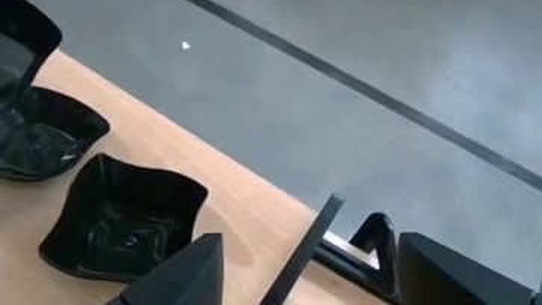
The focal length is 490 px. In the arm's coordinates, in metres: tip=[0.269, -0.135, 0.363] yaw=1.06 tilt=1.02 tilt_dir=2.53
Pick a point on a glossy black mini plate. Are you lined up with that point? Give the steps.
Glossy black mini plate: at (121, 229)
Spot straight below the gripper: below the picture
Gap right in the picture: about -0.083 m
Gap up in the picture: about 0.121 m
Picture right, in the arm's axes = (cos(yaw), sin(yaw)) = (cos(1.06), sin(1.06)) = (0.489, 0.872)
Picture up, in the arm's axes = (-sin(yaw), cos(yaw)) = (-0.872, 0.489)
Move = gap right * picture right + gap up * picture up = -0.083 * (0.489, 0.872) + 0.121 * (-0.872, 0.489) = (-0.146, -0.013) m
Target = tip + move = (0.269, -0.135) + (-0.146, -0.013) = (0.123, -0.148) m
Length of the move = sqrt((-0.146)^2 + (-0.013)^2) = 0.147 m
Lined up (within 0.02 m)? 0.147 >= 0.02, so no
